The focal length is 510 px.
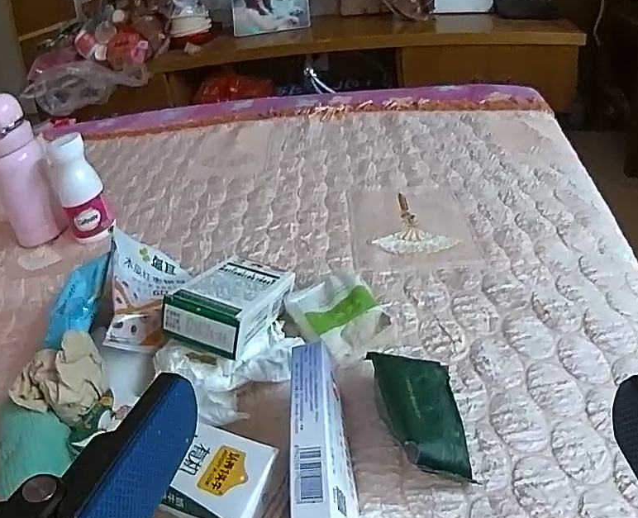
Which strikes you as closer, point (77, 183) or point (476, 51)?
point (77, 183)

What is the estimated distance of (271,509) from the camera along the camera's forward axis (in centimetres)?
22.0

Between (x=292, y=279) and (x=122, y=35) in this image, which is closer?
(x=292, y=279)

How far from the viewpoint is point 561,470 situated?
230 mm

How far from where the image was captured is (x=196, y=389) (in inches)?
10.96

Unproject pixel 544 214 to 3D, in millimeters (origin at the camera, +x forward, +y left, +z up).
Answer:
(423, -200, 39)

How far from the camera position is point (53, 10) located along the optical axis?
5.403 feet

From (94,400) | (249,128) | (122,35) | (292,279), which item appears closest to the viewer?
(94,400)

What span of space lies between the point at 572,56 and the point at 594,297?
3.987 feet

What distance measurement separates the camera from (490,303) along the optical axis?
1.131 feet

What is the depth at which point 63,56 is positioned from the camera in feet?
4.79

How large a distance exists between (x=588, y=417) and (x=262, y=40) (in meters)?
1.45

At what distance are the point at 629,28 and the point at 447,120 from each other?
39.76 inches

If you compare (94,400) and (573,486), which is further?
(94,400)

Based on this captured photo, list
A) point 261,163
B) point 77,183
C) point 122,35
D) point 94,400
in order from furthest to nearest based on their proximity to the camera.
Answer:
point 122,35 → point 261,163 → point 77,183 → point 94,400

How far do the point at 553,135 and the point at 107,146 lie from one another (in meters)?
0.64

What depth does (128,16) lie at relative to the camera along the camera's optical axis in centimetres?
143.2

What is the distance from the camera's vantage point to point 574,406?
0.854ft

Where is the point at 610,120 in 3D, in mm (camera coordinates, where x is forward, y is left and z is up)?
(1475, -974, 471)

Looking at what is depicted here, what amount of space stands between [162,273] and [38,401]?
162 mm

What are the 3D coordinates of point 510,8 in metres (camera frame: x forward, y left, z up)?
(1.407, -0.592, 0.806)

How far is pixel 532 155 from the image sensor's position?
0.52m

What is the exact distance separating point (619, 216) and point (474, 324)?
1.06 meters
